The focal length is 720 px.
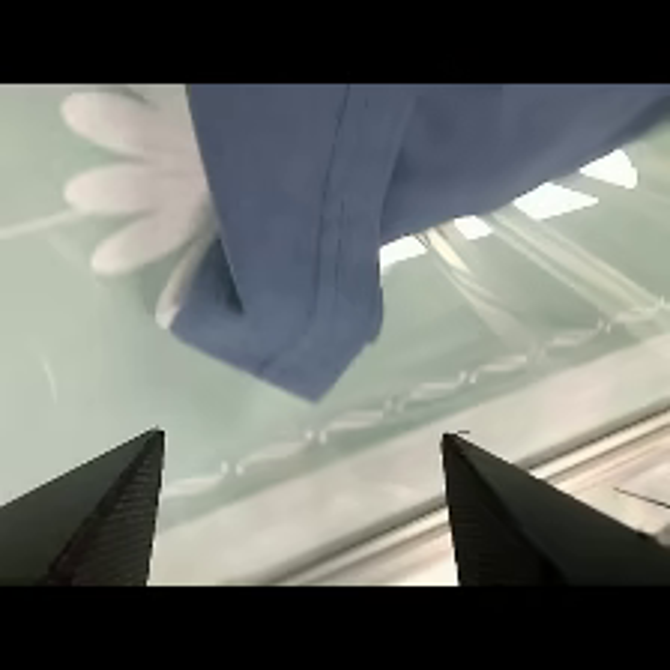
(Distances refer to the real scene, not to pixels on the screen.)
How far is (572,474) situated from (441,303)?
0.516 feet

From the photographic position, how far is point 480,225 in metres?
0.26

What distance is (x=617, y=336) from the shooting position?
333 millimetres

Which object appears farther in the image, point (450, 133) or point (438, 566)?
point (438, 566)

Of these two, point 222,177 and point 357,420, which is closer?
point 222,177

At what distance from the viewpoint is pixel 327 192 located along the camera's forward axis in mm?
227

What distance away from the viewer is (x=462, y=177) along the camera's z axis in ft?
0.81

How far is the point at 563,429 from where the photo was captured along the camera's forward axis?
356 mm

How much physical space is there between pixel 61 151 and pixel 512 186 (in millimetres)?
153

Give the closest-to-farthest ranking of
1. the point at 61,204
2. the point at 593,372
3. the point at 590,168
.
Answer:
the point at 61,204 → the point at 590,168 → the point at 593,372

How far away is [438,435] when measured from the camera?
31.8 cm

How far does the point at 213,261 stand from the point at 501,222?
0.11 metres

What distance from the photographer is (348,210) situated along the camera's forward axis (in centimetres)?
23.4

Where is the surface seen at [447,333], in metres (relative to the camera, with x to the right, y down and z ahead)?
(0.054, -0.005, 0.286)

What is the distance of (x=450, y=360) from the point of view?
29.5 cm

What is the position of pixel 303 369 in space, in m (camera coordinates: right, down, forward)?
(-0.003, 0.008, 0.265)

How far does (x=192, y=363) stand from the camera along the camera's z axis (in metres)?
0.24

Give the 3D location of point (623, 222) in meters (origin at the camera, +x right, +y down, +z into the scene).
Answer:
(0.127, -0.050, 0.292)

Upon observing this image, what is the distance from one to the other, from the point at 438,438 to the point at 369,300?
0.09m

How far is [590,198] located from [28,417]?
0.22 m

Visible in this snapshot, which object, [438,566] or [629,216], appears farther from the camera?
[438,566]

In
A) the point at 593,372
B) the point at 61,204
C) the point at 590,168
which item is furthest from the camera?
the point at 593,372

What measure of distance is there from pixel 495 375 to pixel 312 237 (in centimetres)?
12.1
